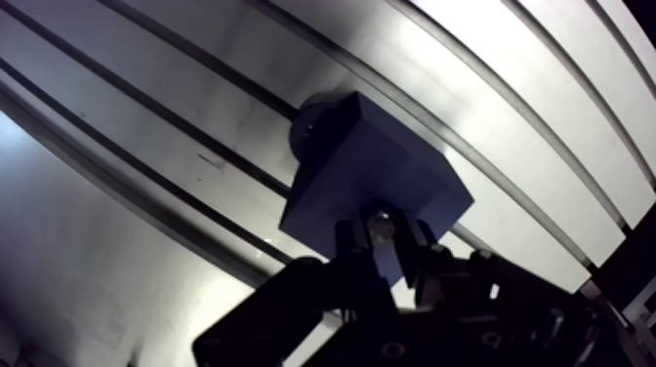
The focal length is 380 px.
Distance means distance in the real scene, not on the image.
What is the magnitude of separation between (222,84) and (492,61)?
0.18 meters

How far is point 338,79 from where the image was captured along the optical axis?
0.23 m

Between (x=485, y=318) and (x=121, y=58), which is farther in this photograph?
(x=121, y=58)

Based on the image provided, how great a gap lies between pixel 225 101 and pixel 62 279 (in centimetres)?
26.0

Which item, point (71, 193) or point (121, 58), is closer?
point (121, 58)

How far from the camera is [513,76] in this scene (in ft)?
0.71

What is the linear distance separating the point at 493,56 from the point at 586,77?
0.08m

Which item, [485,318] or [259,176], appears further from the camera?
[259,176]

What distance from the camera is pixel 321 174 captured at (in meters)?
0.18

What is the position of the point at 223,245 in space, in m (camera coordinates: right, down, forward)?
(-0.073, 0.047, 0.294)

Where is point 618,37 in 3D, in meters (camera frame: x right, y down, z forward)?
(0.229, -0.113, 0.196)

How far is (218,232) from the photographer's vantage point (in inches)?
11.35

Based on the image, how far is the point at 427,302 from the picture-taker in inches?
5.10

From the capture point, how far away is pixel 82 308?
328 mm

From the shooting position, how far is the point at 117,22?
0.22 metres

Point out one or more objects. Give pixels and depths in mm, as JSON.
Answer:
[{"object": "blue-grey block", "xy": [361, 166], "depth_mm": 176}]

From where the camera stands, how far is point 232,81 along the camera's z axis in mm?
239

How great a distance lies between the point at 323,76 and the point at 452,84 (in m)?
0.08
